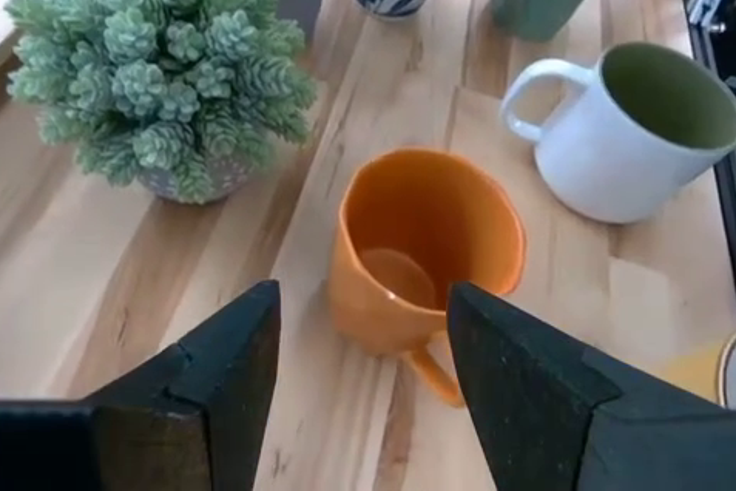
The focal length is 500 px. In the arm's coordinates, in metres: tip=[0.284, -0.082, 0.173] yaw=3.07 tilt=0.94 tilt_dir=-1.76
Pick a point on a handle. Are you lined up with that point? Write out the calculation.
Handle: at (550, 67)
Where the gripper would land, going straight down: (292, 442)
Offset right in the image: about 0.152 m
Offset up in the image: about 0.216 m
Image right, in the arm's axes = (cos(yaw), sin(yaw)) = (cos(3.07), sin(3.07)) = (-0.997, 0.072)
Image up, in the arm's axes = (-sin(yaw), cos(yaw)) = (-0.072, -0.997)
Move = offset right * image right + offset up * image up = 0.152 * (-0.997, 0.072) + 0.216 * (-0.072, -0.997) = (-0.167, -0.204) m
Goal = tip + move = (0.284, -0.082) + (-0.167, -0.204) = (0.117, -0.286) m
Length of the move = sqrt((-0.167)^2 + (-0.204)^2) = 0.264 m
Lined up (within 0.02 m)? 0.264 >= 0.02, so no
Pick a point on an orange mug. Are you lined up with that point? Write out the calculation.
Orange mug: at (431, 235)
Where the gripper would land, going straight down: (292, 442)
Offset right in the image: about 0.073 m
Offset up in the image: about 0.110 m
Image right, in the arm's axes = (cos(yaw), sin(yaw)) = (cos(3.07), sin(3.07)) = (-0.997, 0.072)
Image up, in the arm's axes = (-sin(yaw), cos(yaw)) = (-0.072, -0.997)
Move = offset right * image right + offset up * image up = 0.073 * (-0.997, 0.072) + 0.110 * (-0.072, -0.997) = (-0.081, -0.104) m
Goal = tip + move = (0.284, -0.082) + (-0.081, -0.104) = (0.203, -0.186) m
Length of the move = sqrt((-0.081)^2 + (-0.104)^2) = 0.132 m
Lined up (within 0.02 m)? 0.132 >= 0.02, so no
